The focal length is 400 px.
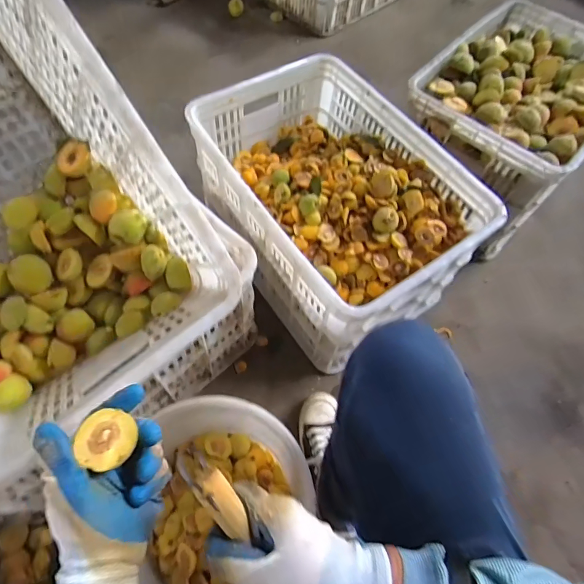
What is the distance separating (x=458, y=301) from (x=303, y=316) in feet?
1.381

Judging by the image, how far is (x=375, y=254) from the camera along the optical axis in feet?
2.264

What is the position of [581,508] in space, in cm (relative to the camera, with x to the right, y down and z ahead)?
(53.2, 39.8, 73.0)

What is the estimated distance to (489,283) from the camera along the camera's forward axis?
93.8 centimetres

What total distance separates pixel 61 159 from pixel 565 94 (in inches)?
38.86

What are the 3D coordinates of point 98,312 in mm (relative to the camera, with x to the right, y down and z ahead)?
(-299, 32, 614)

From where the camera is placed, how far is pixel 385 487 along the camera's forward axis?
362 mm

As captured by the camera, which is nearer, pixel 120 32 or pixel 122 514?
pixel 122 514

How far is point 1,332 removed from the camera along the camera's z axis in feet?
1.891

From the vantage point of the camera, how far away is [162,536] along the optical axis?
0.583 m

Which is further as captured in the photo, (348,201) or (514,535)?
(348,201)

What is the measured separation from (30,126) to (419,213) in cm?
64.2

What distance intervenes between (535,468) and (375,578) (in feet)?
2.071

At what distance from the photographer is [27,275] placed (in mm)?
585

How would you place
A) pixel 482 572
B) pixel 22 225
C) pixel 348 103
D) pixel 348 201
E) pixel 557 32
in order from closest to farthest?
pixel 482 572, pixel 22 225, pixel 348 201, pixel 348 103, pixel 557 32

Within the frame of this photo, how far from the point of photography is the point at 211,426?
687 mm

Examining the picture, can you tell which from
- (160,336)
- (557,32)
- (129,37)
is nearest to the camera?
(160,336)

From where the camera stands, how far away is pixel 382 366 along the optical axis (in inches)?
14.54

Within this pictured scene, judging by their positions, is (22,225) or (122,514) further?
(22,225)

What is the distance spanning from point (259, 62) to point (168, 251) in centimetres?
95.5

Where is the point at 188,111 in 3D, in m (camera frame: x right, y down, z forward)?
(-0.187, -0.326, 0.718)

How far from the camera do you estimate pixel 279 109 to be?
0.849 m

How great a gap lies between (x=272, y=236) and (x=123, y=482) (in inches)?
15.58
